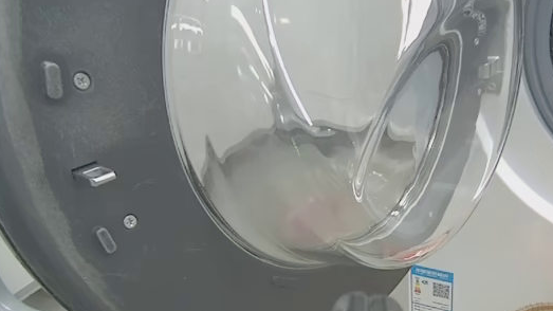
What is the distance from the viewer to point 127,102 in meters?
0.274

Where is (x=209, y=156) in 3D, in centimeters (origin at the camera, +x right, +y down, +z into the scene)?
(-3.6, 0.2, 30.5)

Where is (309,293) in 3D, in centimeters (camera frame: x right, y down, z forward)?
(2.4, 10.6, 39.1)

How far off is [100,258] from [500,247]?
0.493 meters

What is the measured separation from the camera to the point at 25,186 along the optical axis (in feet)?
0.846

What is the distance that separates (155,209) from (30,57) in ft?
0.308

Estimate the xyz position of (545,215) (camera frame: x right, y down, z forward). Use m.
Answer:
(0.309, 0.068, 0.562)

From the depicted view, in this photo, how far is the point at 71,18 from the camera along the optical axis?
250 mm

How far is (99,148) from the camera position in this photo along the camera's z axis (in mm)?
269

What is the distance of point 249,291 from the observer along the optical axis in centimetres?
35.1

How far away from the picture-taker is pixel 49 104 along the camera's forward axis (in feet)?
0.823

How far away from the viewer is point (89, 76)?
259 mm

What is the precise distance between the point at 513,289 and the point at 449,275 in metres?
0.086

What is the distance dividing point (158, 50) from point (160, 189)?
7.1 cm

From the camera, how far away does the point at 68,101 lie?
0.255 meters

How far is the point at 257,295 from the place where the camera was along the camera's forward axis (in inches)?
14.05

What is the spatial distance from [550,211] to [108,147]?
49.5 cm

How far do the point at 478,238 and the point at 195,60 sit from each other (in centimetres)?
47.2
